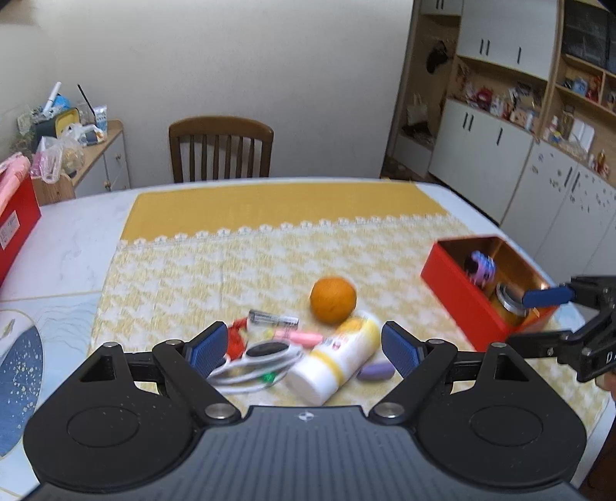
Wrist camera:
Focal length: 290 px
**Question:** With the camera turning rightward, would whatever is at the centre of the current view leave the shot earlier or later than the red box at pixel [467, 303]?
**Answer:** earlier

**Question:** Suppose the wrist-camera picture is spun 180 degrees. Of the white bottle at pixel [317, 376] or the orange fruit at pixel [332, 296], which ends up closer to the image's top?
**Answer:** the white bottle

**Question:** Which side should I shove the red box at pixel [467, 303] from, right or left, so it slides out of the frame across the closer side edge?
**Answer:** left

